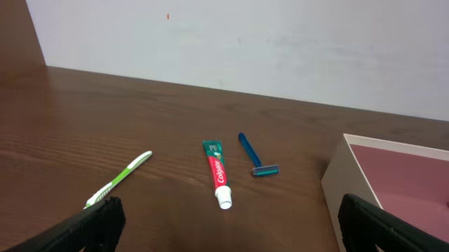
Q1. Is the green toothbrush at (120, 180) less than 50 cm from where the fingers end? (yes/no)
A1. yes

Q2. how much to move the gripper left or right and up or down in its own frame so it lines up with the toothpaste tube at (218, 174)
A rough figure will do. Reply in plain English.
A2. You'd move 1 cm to the left and 13 cm down.

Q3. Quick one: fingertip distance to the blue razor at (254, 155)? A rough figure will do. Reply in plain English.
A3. Estimated at 29 cm.

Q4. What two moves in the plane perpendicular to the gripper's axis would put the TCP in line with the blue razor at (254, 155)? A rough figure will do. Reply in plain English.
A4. Aligning the claw with the blue razor at (254, 155) in gripper coordinates takes 5 cm to the right and 14 cm down.

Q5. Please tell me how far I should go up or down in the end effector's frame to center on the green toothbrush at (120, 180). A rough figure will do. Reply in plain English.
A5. Shift 13 cm down.

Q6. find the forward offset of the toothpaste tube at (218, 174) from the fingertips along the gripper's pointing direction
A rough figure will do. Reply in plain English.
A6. 19 cm.

